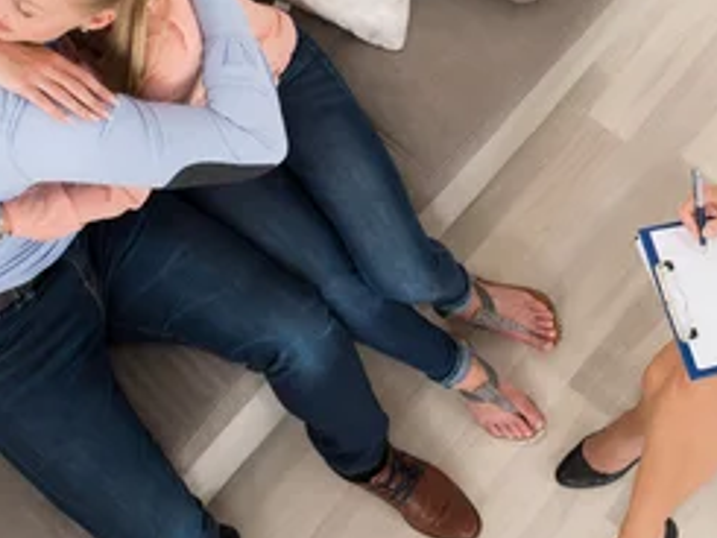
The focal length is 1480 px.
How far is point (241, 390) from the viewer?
2.26m

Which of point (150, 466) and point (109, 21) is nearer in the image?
point (109, 21)

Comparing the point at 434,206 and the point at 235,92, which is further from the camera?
the point at 434,206

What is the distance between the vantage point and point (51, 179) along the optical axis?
1.85 metres

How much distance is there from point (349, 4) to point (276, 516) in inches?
35.3

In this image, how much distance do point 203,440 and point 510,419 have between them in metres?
0.56

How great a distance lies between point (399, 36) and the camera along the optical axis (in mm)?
2270

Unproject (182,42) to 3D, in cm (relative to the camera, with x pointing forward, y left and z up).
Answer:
(186, 22, 29)

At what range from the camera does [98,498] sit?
6.86 ft

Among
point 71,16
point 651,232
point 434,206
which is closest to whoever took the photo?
point 71,16

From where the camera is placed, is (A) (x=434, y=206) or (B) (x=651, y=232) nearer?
(B) (x=651, y=232)

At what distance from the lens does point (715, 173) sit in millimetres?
2707

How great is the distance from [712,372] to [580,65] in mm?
752

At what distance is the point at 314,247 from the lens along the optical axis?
7.22 feet

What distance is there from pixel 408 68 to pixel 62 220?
627mm

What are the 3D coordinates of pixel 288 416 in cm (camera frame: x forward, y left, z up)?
(259, 12, -26)

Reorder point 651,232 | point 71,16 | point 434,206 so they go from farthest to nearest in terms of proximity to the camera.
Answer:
point 434,206 → point 651,232 → point 71,16

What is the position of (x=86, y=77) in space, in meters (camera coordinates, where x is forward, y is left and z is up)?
(1.77, 0.33, 0.23)

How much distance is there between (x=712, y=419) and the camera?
2101mm

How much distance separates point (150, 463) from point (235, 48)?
2.05 ft

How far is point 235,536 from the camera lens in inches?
93.5

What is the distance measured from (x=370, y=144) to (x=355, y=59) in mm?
192

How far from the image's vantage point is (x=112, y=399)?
212cm
